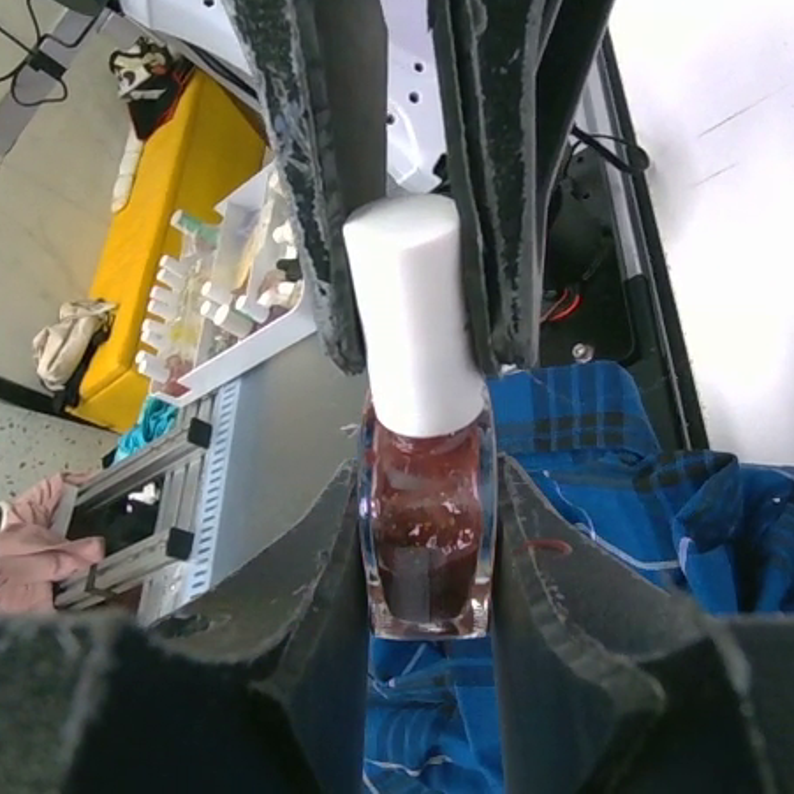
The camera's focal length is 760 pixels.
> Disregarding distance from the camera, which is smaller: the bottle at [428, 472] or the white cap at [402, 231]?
The white cap.
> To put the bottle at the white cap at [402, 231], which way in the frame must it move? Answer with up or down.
Up.
